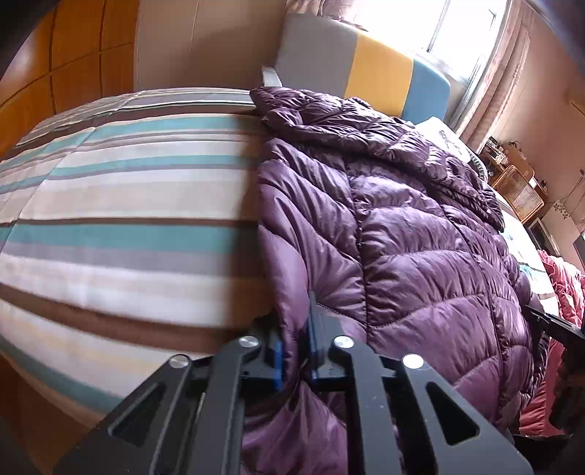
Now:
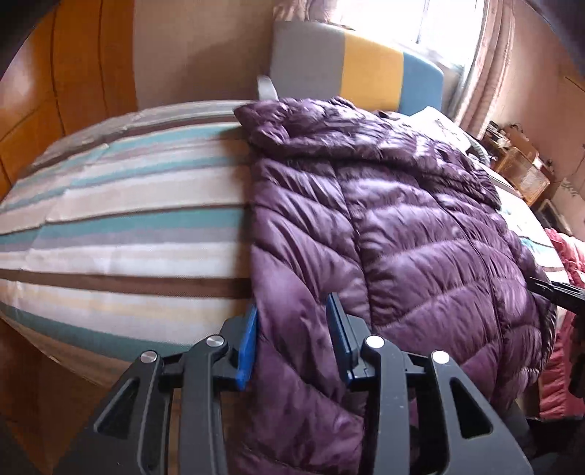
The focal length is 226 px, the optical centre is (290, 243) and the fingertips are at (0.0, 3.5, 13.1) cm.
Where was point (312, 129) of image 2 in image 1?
[326, 120]
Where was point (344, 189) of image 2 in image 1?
[353, 184]
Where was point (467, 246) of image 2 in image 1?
[470, 258]
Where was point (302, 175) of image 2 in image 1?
[312, 162]
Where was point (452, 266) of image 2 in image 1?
[454, 275]
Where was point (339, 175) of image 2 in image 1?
[348, 170]
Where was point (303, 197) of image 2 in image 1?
[311, 184]
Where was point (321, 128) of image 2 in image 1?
[336, 120]
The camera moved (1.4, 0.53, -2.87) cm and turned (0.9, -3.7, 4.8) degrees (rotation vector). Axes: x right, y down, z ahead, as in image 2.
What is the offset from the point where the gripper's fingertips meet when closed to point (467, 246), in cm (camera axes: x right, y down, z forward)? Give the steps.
Same point in image 1: (470, 258)
Lens distortion: too large to triangulate
Depth by eye ≈ 18.3 cm
Right of the camera ≈ 18.6 cm
Down from the camera ≈ 0.3 cm
Offset = (right, down, depth) - fingertips = (18.6, 0.3, 18.3) - (0.0, 3.5, 13.1) = (18.6, -3.2, 5.2) cm
Between the fingers? no
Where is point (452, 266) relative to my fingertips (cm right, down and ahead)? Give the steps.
Same point in image 1: (454, 275)
Lens distortion: too large to triangulate
Depth by eye ≈ 16.1 cm
Right of the camera ≈ 14.3 cm
Down from the camera ≈ 2.0 cm
Offset = (right, down, depth) - fingertips = (14.3, 2.0, 16.1) - (0.0, 3.5, 13.1) = (14.3, -1.5, 3.0) cm
Between the fingers? no
